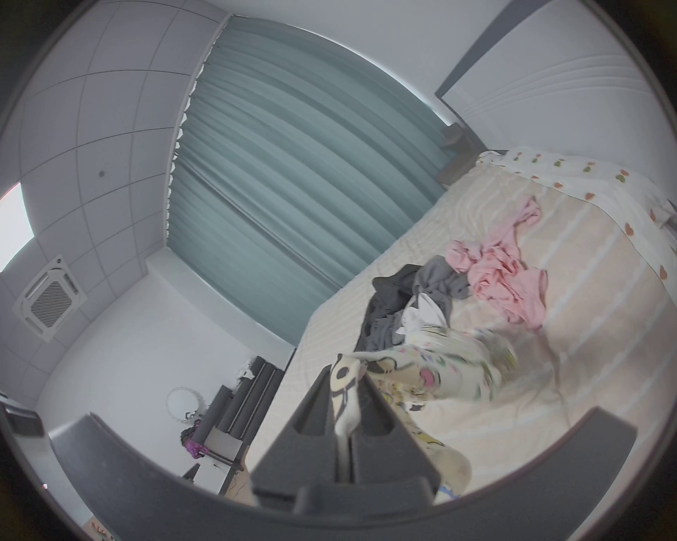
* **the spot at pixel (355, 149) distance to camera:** 1.20 m
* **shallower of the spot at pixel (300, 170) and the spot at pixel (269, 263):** The spot at pixel (300, 170)
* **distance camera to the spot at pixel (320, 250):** 1.75 m
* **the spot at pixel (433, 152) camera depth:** 1.13 m
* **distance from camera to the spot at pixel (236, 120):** 1.21 m
